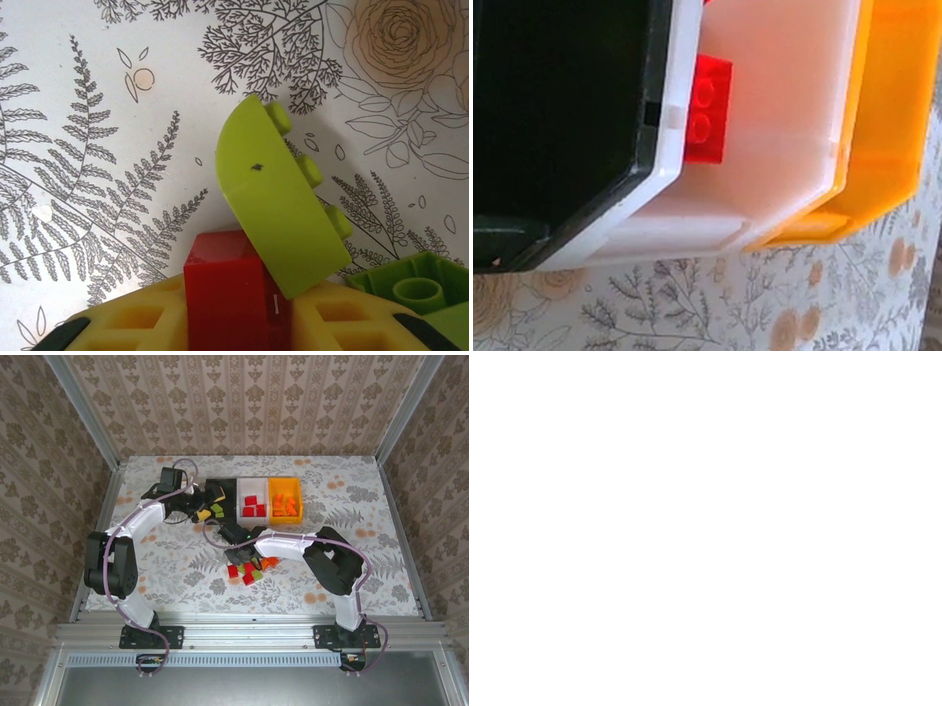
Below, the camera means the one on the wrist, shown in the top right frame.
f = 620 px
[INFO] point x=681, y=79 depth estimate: 0.18 metres
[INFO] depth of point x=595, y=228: 0.20 metres
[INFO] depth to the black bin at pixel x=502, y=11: 0.21 metres
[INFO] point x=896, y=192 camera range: 0.37 metres
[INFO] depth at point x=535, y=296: 0.25 metres
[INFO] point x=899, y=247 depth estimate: 0.61 metres
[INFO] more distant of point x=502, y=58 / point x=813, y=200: Point x=813, y=200
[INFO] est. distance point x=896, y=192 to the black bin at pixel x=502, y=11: 0.25 metres
